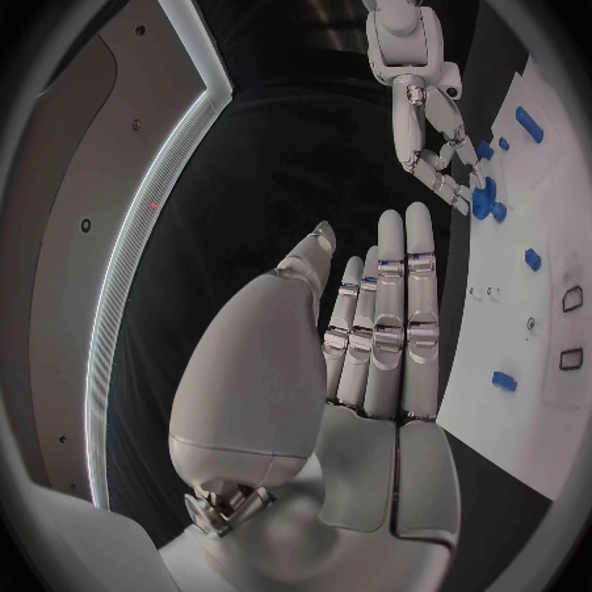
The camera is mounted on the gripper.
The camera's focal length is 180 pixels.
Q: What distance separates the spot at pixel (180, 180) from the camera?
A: Roughly 978 mm.
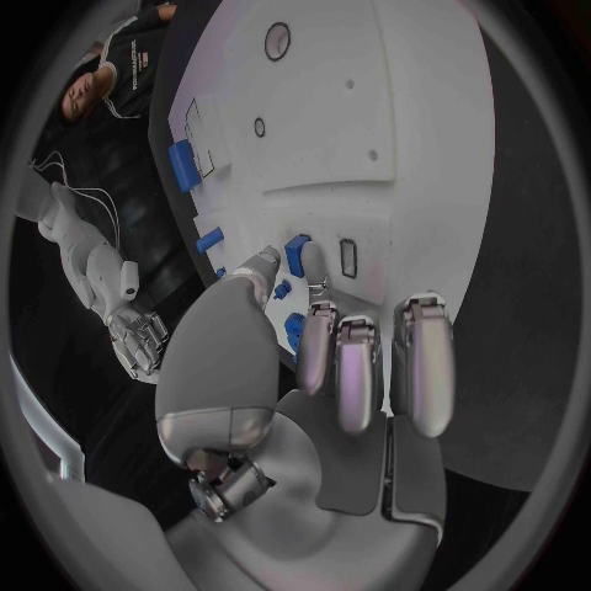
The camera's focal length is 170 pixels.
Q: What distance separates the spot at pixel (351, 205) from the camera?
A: Roughly 98 mm.
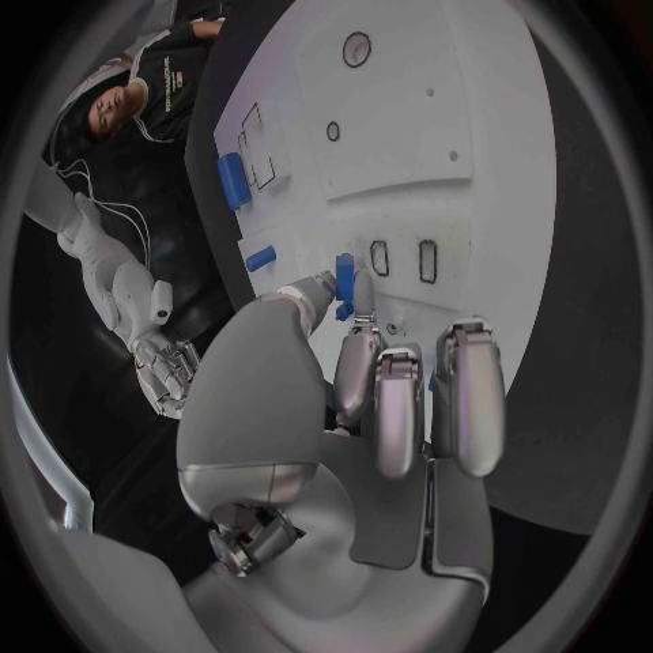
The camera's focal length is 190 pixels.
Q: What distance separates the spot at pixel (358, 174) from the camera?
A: Roughly 116 mm.
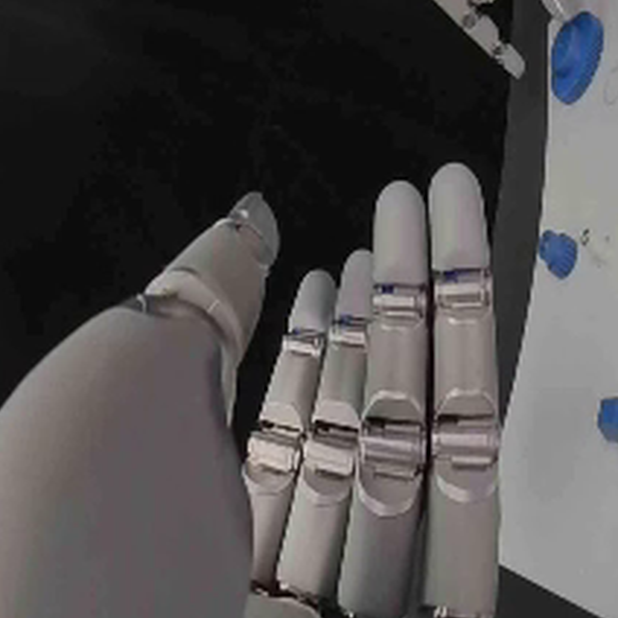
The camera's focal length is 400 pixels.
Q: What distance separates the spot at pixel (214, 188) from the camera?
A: Roughly 595 mm.
